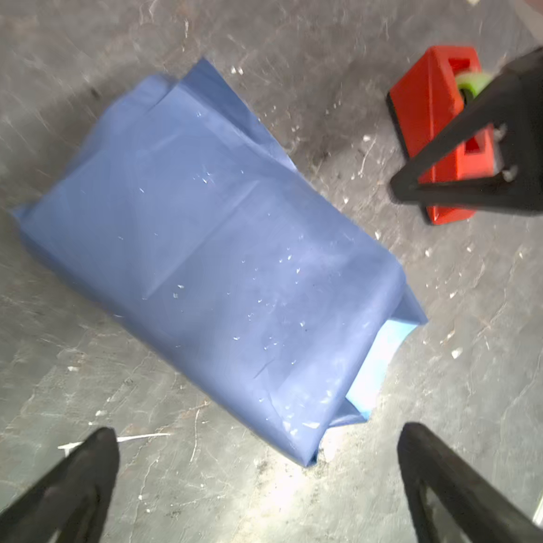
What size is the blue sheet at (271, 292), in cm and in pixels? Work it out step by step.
Physical span ≈ 28.3 cm
Endpoints: (92, 131), (378, 389)
Apparent span = √((378 − 92)² + (389 − 131)²) = 385 px
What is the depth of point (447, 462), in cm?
7.6
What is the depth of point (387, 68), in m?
0.37
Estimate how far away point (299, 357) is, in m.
0.18
